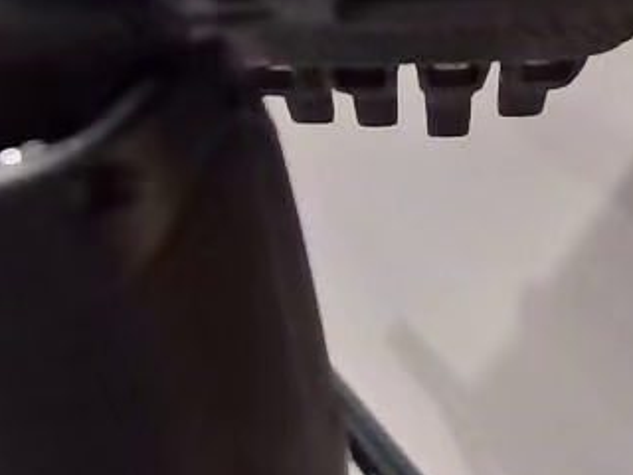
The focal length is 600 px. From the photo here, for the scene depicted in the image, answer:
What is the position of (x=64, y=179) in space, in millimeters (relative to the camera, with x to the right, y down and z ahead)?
(-19, -4, 46)

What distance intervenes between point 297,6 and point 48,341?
3.4 cm

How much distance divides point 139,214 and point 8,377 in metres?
0.017

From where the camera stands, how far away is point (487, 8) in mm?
49

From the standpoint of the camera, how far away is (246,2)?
0.049m

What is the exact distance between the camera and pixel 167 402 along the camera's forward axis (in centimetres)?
5.6

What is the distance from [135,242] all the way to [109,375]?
1.1cm

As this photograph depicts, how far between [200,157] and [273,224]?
0.038 feet

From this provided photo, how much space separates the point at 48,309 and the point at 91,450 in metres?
0.013

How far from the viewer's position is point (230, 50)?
0.053 metres

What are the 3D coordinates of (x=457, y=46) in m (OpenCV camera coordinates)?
(0.013, -0.018, 0.053)

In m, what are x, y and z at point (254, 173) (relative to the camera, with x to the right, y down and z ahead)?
(-0.006, -0.006, 0.056)

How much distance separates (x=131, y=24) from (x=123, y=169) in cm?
1.2

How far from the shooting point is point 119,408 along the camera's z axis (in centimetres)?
5.4

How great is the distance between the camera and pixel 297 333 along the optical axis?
2.56 inches

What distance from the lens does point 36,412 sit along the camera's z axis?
0.053 metres

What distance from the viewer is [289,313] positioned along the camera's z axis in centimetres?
6.3

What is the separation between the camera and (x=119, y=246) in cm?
5.0
